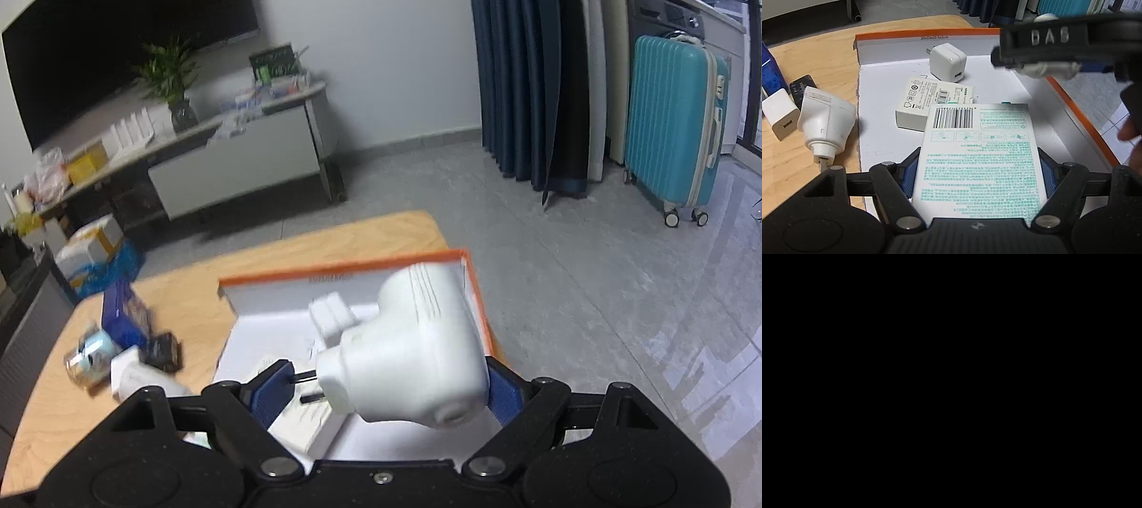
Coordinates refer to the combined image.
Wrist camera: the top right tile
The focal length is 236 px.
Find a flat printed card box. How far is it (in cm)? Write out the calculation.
Location: (978, 157)
Opposite edges: (918, 164), (1040, 163)
Span in the image = √((1040 - 918)² + (164 - 163)²) = 122 px
Actual span ≈ 6.4 cm
Depth = focal length × actual span / span in the image = 236 × 6.4 / 122 = 12.4 cm
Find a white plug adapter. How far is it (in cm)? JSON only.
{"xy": [825, 122], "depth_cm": 17.5}
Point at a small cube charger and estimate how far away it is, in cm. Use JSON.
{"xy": [948, 66], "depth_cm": 28.1}
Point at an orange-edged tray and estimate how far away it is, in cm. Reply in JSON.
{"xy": [1049, 107], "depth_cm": 28.6}
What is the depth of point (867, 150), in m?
0.210
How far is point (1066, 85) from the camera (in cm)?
107.6
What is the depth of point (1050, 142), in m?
0.263
